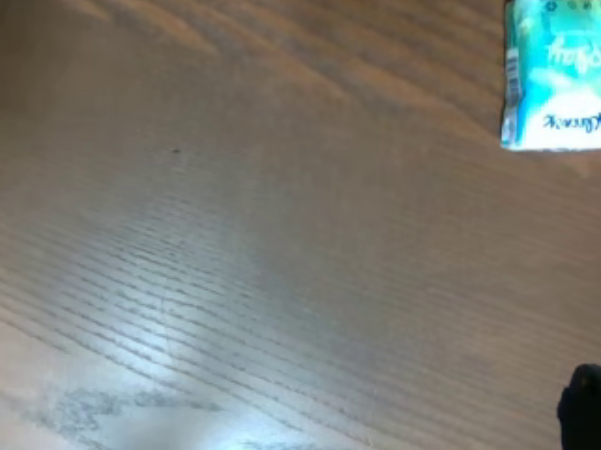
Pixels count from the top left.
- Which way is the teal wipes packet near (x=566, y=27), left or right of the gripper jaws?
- right
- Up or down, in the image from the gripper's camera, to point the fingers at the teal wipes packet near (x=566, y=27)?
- up
